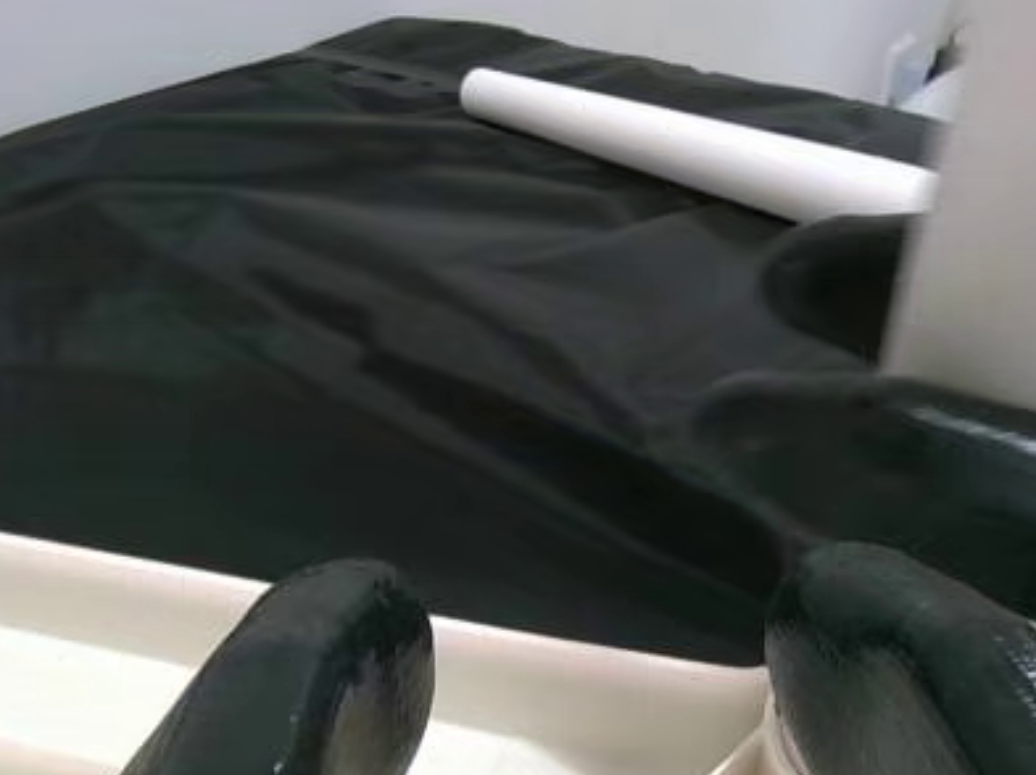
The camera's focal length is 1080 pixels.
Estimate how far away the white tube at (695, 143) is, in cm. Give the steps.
True size ≈ 3.7 cm
Edge pixels: (685, 187), (701, 117)
Size in the image = √((701 - 685)² + (187 - 117)²) = 72 px
Depth = focal length × true size / size in the image = 1080 × 3.7 / 72 = 55.5 cm
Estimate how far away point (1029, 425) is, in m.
0.142
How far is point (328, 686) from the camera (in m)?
0.073
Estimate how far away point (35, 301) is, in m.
0.455
